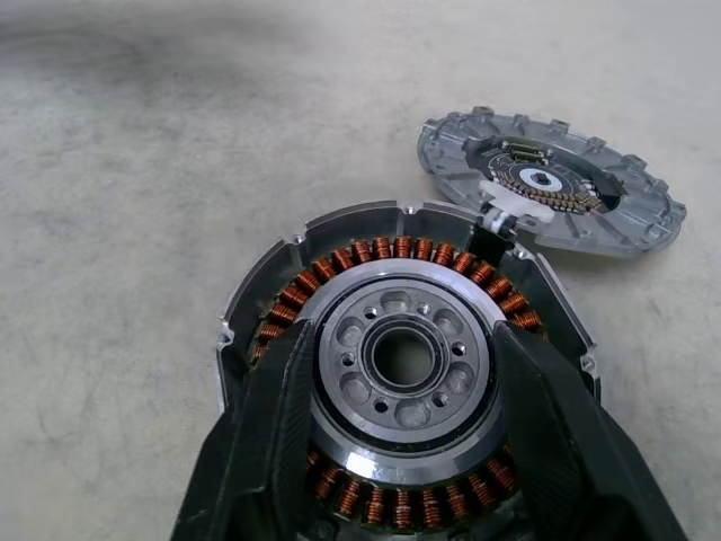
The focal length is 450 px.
Q: Judging from the image, how far is point (76, 32) from the motor housing seen at (406, 360) (inches)? No need to be exact.
A: About 10 inches.
Q: Tell me how far it is between point (258, 434) and point (564, 238). Give it in inches. No need to be exact.
A: About 4 inches.
Q: Estimate the distance between the camera and the motor housing seen at (406, 360). Give it in inches. No need to be exact.
A: About 4 inches.
Q: Camera-to-point (42, 264) range (inches)? No need to be exact.
A: About 5 inches.
Q: Report the depth value at point (564, 238). Give it in inches. No need to be exact.
A: About 5 inches.
